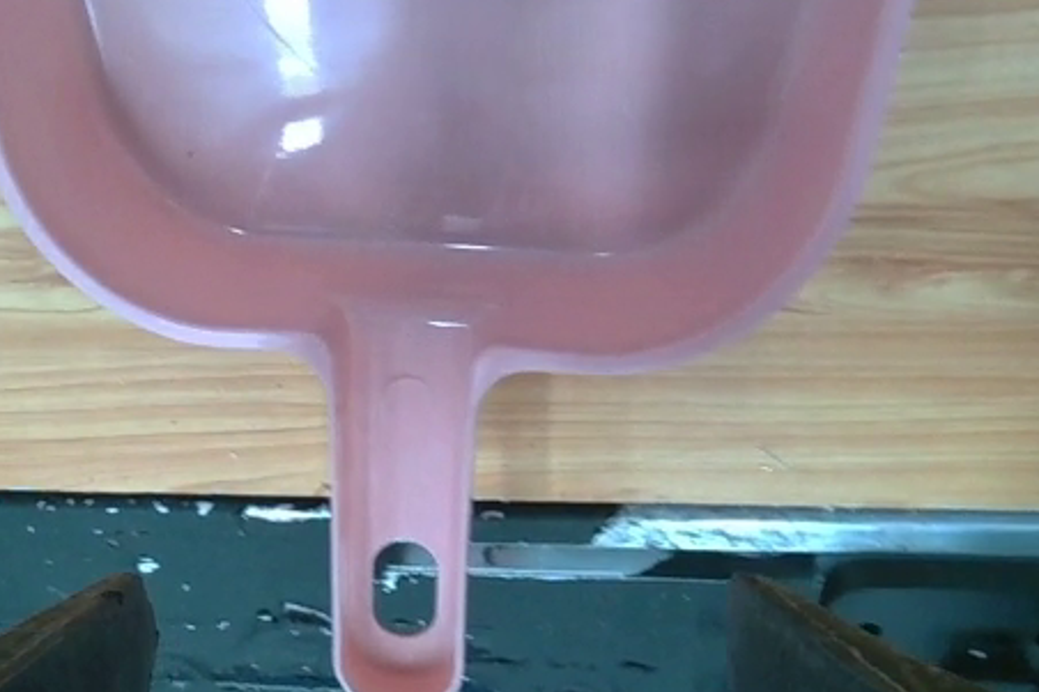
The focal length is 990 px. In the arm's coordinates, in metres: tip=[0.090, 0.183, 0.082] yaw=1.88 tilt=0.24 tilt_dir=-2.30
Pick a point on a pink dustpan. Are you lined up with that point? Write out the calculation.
Pink dustpan: at (426, 157)
Where the gripper would land: (436, 438)
Offset right in the image ≈ -0.005 m
Offset up in the image ≈ 0.040 m
Image right, in the arm's axes = (cos(yaw), sin(yaw)) = (cos(1.88), sin(1.88)) = (-0.304, 0.953)
Image up, in the arm's axes = (-sin(yaw), cos(yaw)) = (-0.953, -0.304)
Move = offset right × image right + offset up × image up = -0.005 × (-0.304, 0.953) + 0.040 × (-0.953, -0.304) = (-0.037, -0.017) m
Target = tip + move = (0.090, 0.183) + (-0.037, -0.017) = (0.053, 0.166) m
Length of the move = √((-0.037)² + (-0.017)²) = 0.041 m
Lined up (within 0.02 m)? 0.041 ≥ 0.02, so no
